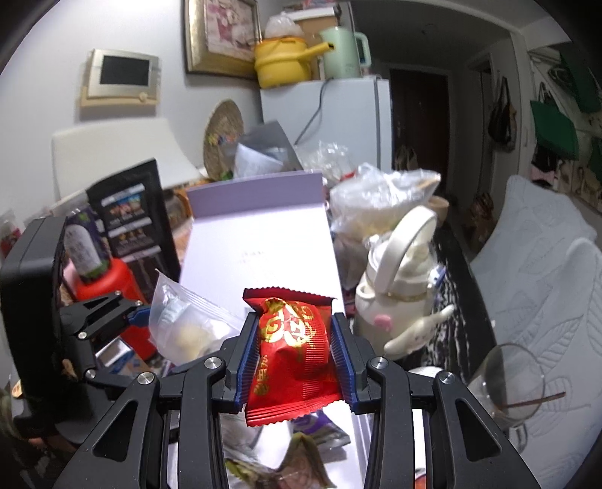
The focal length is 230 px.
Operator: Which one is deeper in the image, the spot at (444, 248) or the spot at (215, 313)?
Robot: Comparing how far the spot at (215, 313) and the spot at (444, 248) are from the camera, the farther is the spot at (444, 248).
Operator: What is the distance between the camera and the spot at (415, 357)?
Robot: The estimated depth of the spot at (415, 357) from the camera is 27.2 cm.
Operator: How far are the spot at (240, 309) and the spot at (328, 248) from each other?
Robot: Going straight from the spot at (240, 309) to the spot at (328, 248) covers 14.4 cm.
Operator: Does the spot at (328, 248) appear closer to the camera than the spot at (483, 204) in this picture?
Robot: yes
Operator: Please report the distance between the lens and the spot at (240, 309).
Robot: From where the picture was taken, the spot at (240, 309) is about 27.9 cm away.
